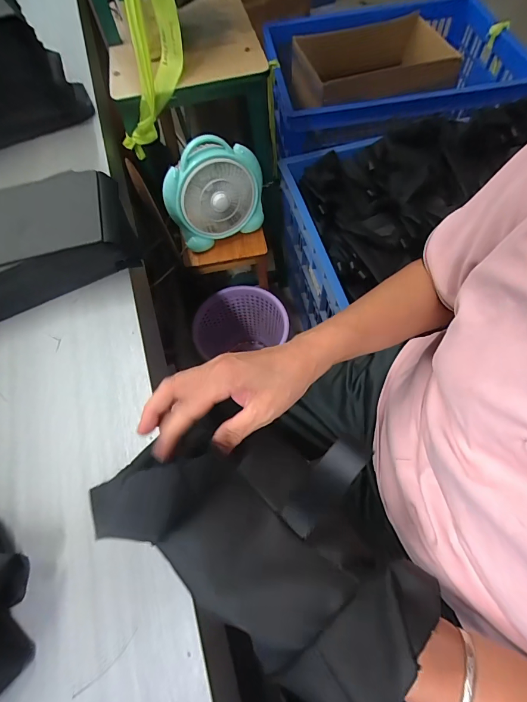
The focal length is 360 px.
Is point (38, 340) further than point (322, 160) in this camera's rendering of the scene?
No

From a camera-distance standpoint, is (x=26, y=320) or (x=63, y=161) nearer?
(x=26, y=320)

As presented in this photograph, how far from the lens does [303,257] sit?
3.444 ft

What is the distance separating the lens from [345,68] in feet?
4.741

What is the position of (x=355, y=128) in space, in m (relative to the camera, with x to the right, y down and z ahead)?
(0.291, -0.708, 1.131)

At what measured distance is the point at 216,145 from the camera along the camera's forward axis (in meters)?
0.773

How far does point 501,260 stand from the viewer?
8.92 inches

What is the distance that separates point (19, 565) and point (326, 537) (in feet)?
0.911

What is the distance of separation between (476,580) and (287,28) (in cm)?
173.4

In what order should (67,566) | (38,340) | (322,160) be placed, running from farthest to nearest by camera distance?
(322,160), (38,340), (67,566)

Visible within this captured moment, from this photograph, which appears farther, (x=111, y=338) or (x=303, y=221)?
(x=303, y=221)

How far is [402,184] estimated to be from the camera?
0.894 metres

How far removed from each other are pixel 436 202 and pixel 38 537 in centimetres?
100.1

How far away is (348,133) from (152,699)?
135.1cm

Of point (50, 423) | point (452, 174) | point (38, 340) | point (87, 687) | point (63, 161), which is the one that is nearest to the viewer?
point (87, 687)

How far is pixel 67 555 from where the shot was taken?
370 millimetres

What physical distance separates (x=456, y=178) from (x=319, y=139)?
1.580 feet

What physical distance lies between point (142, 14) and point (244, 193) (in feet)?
1.209

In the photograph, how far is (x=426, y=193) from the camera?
0.876 meters

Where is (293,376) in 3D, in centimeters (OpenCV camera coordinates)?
(2.6, 2.2, 30.3)

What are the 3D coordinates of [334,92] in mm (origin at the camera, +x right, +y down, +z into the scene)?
(226, -826, 1137)

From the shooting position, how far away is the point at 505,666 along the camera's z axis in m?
0.261

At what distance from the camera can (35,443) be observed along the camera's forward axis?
43.4cm
